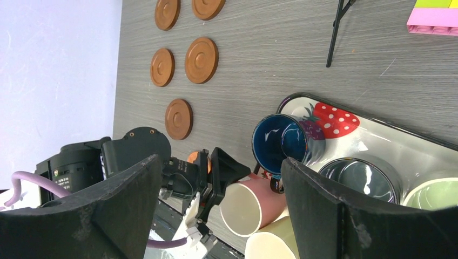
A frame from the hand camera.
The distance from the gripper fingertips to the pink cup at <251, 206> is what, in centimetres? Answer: 24.2 cm in a straight line.
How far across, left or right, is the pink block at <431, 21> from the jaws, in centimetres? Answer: It comes to 24.1 cm to the right.
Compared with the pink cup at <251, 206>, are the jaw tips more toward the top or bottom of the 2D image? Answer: The jaw tips are closer to the top edge than the pink cup at <251, 206>.
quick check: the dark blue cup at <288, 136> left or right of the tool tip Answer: It's right for the dark blue cup at <288, 136>.
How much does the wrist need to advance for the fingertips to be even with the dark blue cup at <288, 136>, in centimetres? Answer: 17.1 cm more.
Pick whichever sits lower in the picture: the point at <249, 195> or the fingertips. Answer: In the picture, the point at <249, 195> appears lower than the fingertips.
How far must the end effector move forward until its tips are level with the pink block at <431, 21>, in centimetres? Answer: The pink block at <431, 21>: 18.6 cm.
